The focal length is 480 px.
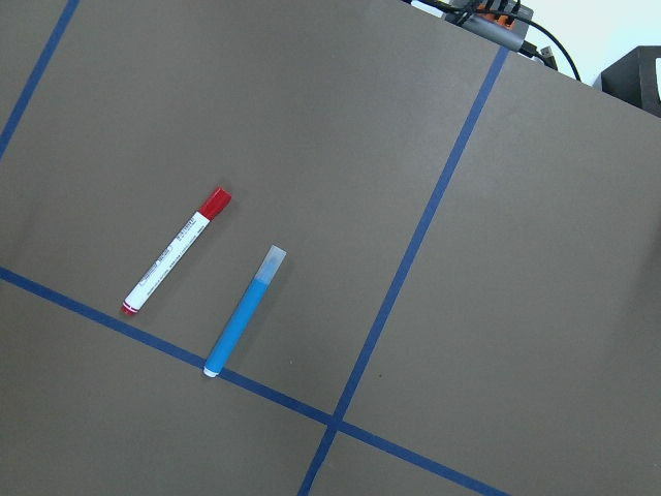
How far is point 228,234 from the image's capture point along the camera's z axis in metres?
0.454

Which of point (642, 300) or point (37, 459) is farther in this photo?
point (642, 300)

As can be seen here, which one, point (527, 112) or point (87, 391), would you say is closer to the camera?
point (87, 391)

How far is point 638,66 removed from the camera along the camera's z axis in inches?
20.16

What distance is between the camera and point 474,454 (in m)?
0.449

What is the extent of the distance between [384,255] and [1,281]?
360mm

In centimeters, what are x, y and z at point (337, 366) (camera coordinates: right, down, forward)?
(0.6, 11.3, 45.0)

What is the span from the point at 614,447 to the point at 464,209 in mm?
269

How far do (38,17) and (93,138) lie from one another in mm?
133

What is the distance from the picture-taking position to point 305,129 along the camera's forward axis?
18.19 inches

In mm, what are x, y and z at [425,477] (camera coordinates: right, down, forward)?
(88, 217, 447)

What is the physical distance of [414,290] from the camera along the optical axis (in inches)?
17.97

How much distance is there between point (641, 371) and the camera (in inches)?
18.07

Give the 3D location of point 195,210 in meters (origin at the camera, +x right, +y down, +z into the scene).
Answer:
(-0.129, -0.034, 0.454)

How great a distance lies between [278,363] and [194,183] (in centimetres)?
18.8

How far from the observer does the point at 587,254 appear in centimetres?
46.4

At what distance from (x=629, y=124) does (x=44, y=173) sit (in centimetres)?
57.1

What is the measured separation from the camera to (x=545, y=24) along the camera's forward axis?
57.7cm

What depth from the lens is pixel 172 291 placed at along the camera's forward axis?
0.449 meters

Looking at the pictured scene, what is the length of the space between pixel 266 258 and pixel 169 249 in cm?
8.9
